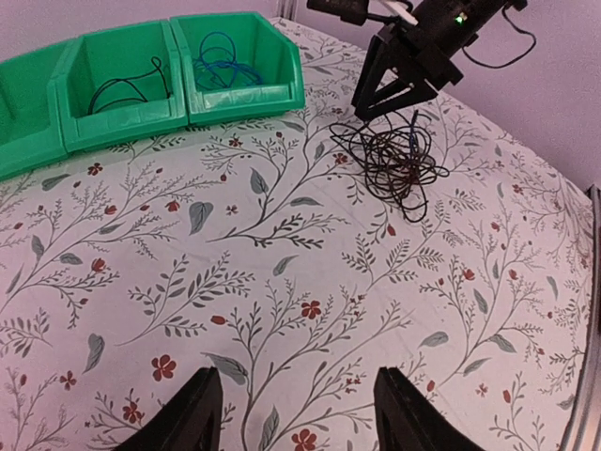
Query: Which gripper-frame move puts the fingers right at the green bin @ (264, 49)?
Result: 43 mm to the left, 126 mm up, 354 mm forward
